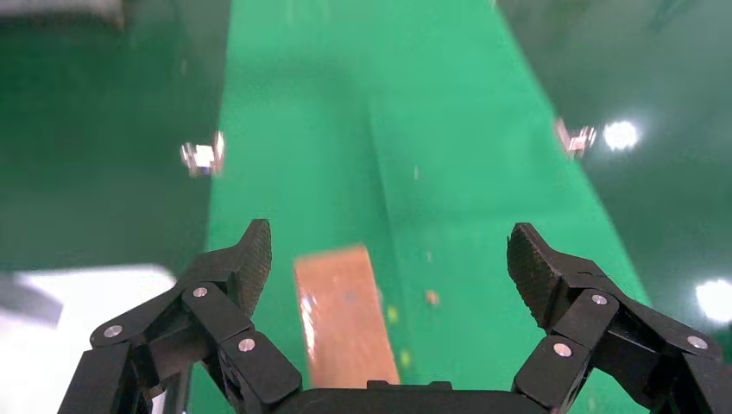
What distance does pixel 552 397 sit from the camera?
2.86 inches

